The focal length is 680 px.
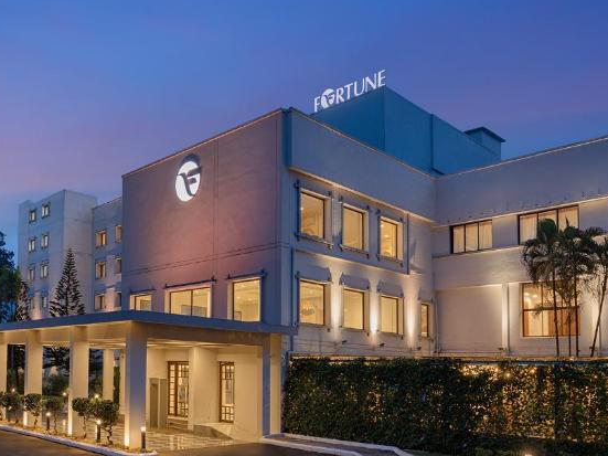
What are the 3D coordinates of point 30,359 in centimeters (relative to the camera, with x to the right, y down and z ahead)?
(-1034, 496, 2427)

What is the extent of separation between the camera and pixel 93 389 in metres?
35.4

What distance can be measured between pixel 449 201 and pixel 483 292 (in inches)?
179

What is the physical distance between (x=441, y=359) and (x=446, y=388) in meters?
0.87

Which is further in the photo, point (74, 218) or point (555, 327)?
point (74, 218)

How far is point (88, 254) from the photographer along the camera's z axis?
50457 mm

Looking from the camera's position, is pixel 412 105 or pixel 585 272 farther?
pixel 412 105

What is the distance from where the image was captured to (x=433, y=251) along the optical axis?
1304 inches

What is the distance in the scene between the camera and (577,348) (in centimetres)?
2739

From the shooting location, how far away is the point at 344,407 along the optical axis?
70.5ft

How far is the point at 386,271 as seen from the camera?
2962cm

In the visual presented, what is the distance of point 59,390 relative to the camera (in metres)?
36.1

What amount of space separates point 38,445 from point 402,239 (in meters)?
18.1

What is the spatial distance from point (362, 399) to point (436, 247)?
13552 mm

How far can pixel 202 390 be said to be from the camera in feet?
80.7

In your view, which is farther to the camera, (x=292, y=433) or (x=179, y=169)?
(x=179, y=169)

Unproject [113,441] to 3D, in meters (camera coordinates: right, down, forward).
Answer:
(-5.63, 6.30, 19.13)

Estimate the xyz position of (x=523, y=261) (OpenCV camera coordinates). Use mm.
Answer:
(8826, 1399, 28826)

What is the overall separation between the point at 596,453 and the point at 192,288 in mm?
15778

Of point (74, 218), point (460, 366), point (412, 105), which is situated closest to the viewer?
point (460, 366)

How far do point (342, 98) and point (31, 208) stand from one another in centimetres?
3058

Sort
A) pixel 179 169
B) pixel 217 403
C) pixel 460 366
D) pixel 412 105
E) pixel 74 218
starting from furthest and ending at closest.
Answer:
pixel 74 218 → pixel 412 105 → pixel 179 169 → pixel 217 403 → pixel 460 366

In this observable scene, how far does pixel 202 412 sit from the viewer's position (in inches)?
963
